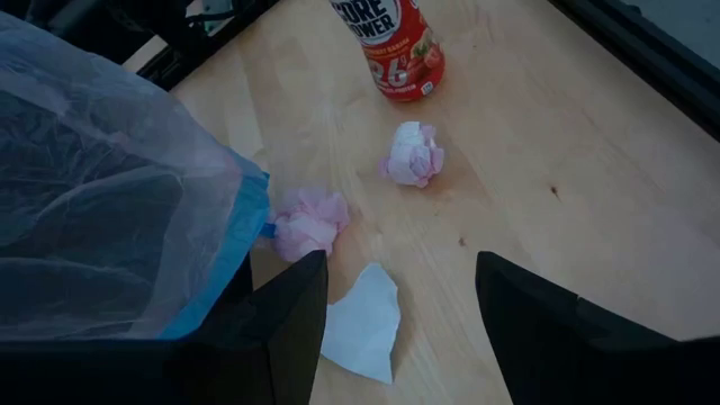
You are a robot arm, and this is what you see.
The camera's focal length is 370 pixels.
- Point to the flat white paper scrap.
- x=362, y=324
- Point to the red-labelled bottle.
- x=392, y=45
